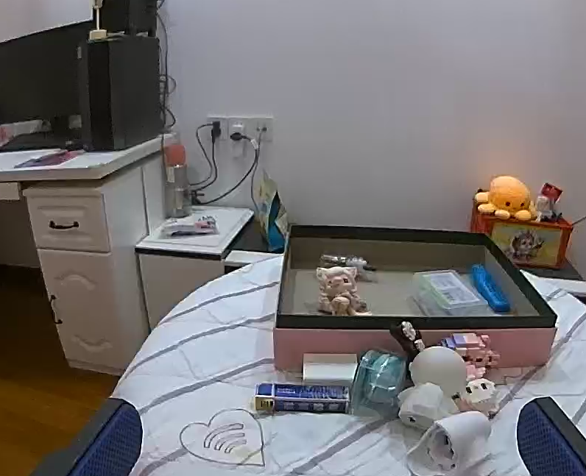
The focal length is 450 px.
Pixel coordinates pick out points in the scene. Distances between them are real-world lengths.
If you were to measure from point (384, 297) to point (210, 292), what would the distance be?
212 mm

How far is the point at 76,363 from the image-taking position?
1.442 meters

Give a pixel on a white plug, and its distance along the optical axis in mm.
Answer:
(459, 449), 266 mm

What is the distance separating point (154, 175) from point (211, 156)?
0.783 ft

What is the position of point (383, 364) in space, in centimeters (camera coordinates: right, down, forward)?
(7.3, 10.3, 35.6)

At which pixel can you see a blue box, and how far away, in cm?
(302, 397), 35.7 cm

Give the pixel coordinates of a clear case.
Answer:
(447, 292)

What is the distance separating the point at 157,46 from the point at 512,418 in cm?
154.8

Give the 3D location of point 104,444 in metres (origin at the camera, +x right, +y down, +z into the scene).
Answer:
(-0.043, 0.045, 0.088)

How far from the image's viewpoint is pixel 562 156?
1.416m

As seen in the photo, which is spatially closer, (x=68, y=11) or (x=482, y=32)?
(x=482, y=32)

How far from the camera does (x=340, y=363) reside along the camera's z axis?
392 mm

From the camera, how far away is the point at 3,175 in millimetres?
1210

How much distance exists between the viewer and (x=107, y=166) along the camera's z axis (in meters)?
1.195

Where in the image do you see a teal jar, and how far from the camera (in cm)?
(378, 373), 35.0 cm

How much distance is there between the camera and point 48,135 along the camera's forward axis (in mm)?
1586

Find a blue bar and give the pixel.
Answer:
(489, 288)

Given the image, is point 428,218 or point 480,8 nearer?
point 480,8

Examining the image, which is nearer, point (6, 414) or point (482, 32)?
point (6, 414)

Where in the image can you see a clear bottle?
[348,261]

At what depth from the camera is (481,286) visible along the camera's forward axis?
0.545 meters

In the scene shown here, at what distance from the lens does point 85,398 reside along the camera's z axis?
1.318m

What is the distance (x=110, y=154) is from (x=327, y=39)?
79.6 centimetres
